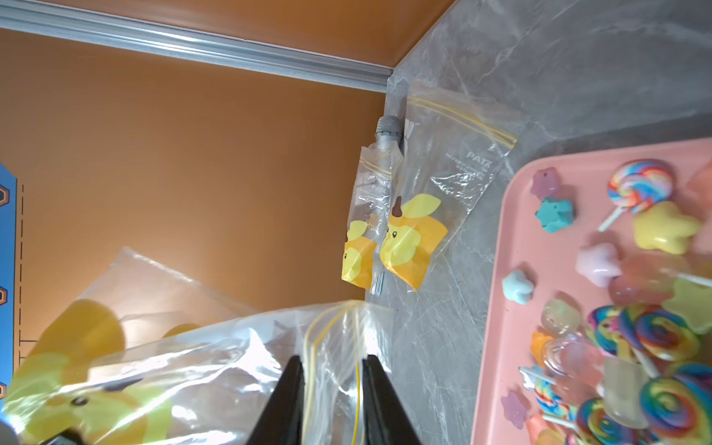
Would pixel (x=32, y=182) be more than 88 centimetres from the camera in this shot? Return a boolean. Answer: false
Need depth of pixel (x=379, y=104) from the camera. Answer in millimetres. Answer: 657 millimetres
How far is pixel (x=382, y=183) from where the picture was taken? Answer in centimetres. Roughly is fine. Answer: 38 centimetres
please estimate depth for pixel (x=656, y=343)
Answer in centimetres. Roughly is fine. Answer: 14 centimetres
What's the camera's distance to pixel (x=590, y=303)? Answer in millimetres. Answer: 187 millimetres
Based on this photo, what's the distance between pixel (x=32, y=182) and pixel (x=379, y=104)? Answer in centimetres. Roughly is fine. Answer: 75 centimetres
